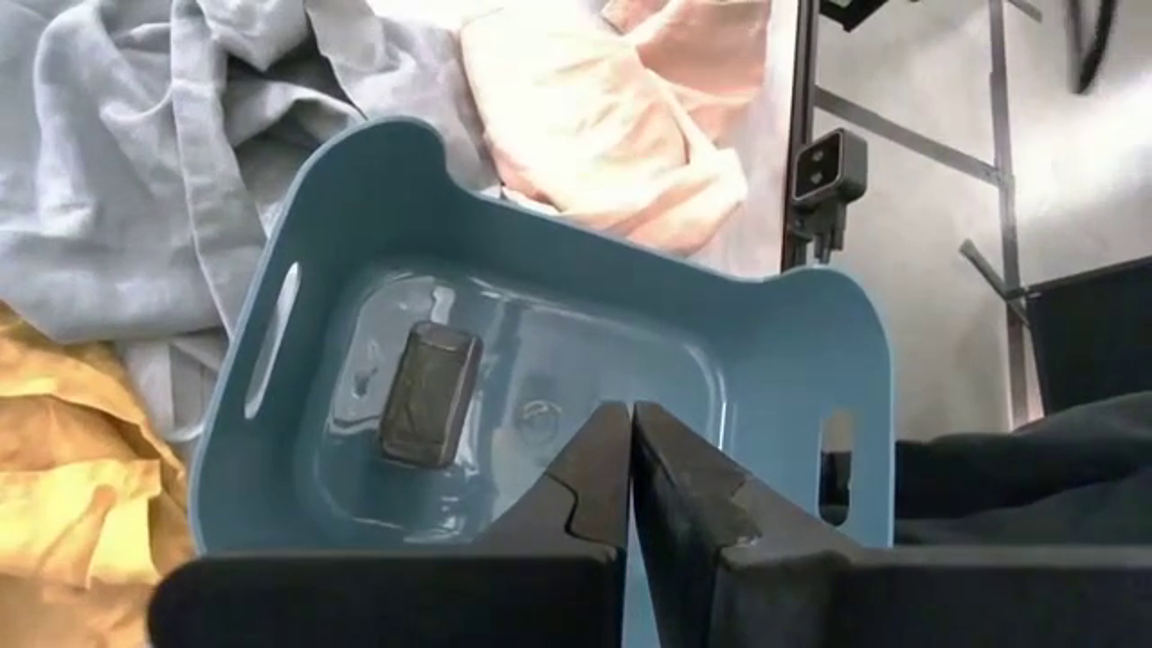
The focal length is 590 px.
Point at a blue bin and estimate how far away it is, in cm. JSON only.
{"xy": [605, 323], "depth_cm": 36.5}
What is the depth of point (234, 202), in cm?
25.2
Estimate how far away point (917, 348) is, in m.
1.679
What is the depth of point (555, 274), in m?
0.331
